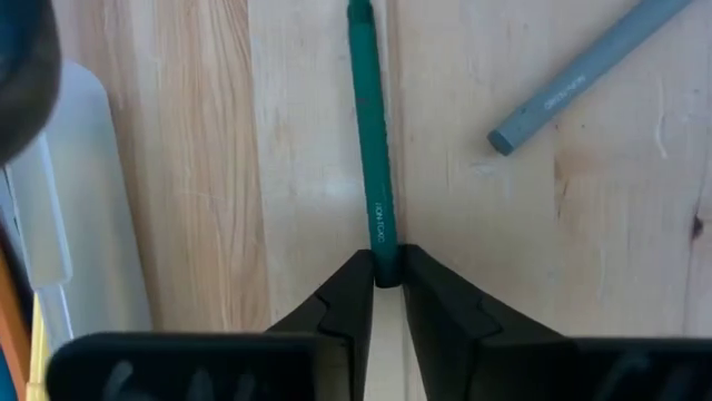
Q: To aim the TCP right at the grey crayon, is that up or down in the image?
A: Up
Q: What two moves in the plane perpendicular to the gripper's axis would put the TCP in line with the green pen?
A: 0.4 cm left, 2.4 cm up
Q: By how much, and which way, is the grey crayon off to the side of the gripper?
A: 4.2 cm right
